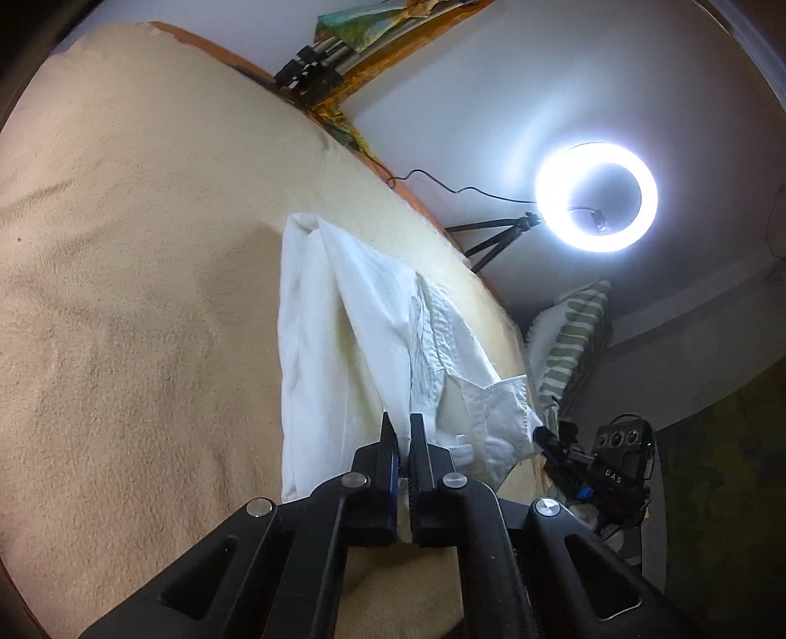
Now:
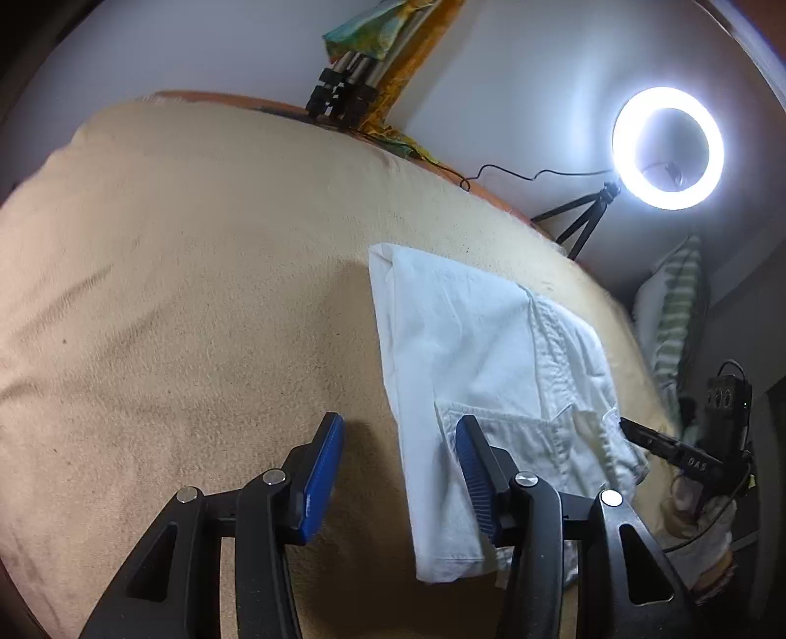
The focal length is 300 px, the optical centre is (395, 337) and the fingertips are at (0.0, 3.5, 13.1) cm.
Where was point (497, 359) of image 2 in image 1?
[384, 332]
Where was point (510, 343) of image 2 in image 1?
[398, 322]
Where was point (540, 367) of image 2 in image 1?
[421, 348]
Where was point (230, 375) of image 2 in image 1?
[151, 295]
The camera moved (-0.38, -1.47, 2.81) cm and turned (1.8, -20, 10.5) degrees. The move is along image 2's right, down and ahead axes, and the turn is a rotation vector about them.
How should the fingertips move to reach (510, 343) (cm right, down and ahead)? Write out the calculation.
Match in image 1: (398, 322)
Lens distortion: small
With the camera's turn undone = (398, 322) rotated by (-1.8, 20, -10.5) degrees = (505, 320)
Shift in y = 320 - 343 = -23 px
Pixels from centre = 320 - 337 = -17 px
Depth = (focal length * move down - pixels from centre * move ahead) / shift = (300 * (-1.47) - (-17) * 2.81) / (-23) = (-441 - (-47.77)) / (-23) = -393.23 / (-23) = 17.1 cm
Right of the camera: about 6.9 cm
Down from the camera: about 0.4 cm
From the fingertips = (right, down, depth) - fingertips = (6.9, 0.4, 17.1) - (0.0, 3.5, 13.1) = (6.9, -3.1, 4.0) cm
If I closed now, would that point be between the fingertips? no
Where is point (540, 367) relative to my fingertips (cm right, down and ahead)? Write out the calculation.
Match in image 1: (421, 348)
Lens distortion: too large to triangulate
Estimated depth: about 17.8 cm
Right of the camera: about 9.4 cm
Down from the camera: about 2.0 cm
From the fingertips = (right, down, depth) - fingertips = (9.4, 2.0, 17.8) - (0.0, 3.5, 13.1) = (9.4, -1.5, 4.7) cm
If I closed now, would that point be between the fingertips? no
